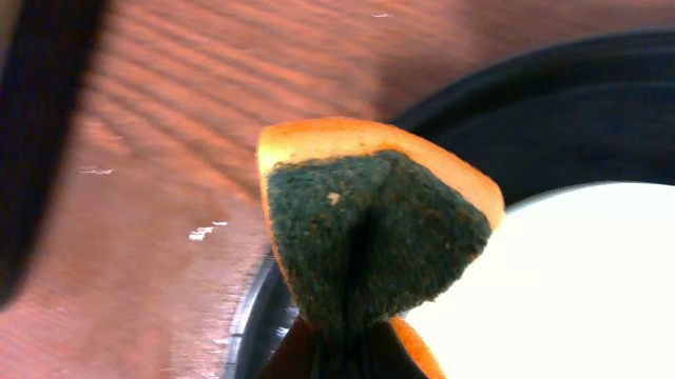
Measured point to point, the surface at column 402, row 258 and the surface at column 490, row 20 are 0.138 metres apart.
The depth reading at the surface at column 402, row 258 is 0.070 metres.
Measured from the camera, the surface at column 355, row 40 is 0.163 metres away.
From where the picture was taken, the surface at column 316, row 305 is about 0.067 metres away.
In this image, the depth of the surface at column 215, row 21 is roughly 0.171 metres.
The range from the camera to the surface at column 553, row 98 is 0.144 metres.
